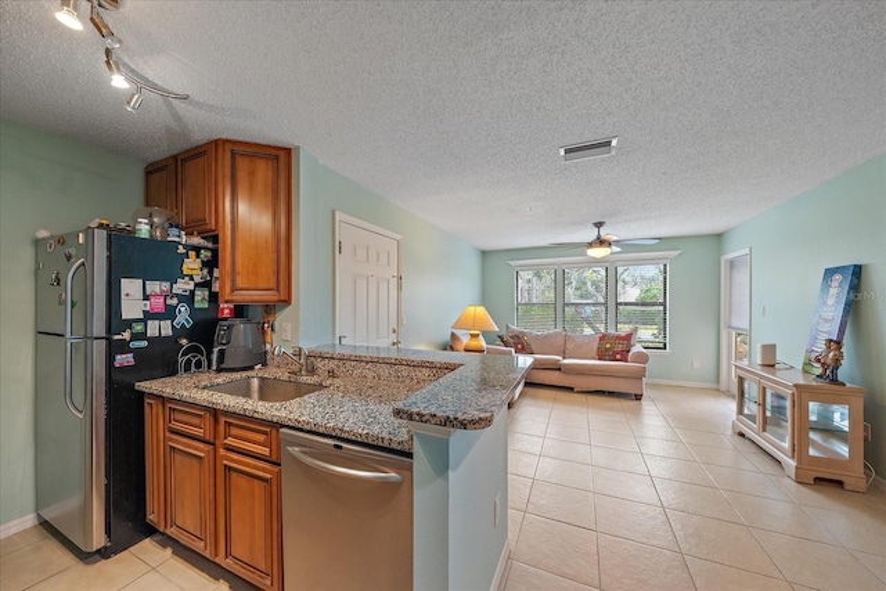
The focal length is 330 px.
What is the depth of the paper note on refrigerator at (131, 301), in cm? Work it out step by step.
Endpoints: (131, 278), (132, 319)
Physical size ≈ 22.2 cm
Apparent size = √((132 - 131)² + (319 - 278)²) = 41 px
Depth = focal length · physical size / apparent size = 330 · 22.2 / 41 = 178.7 cm
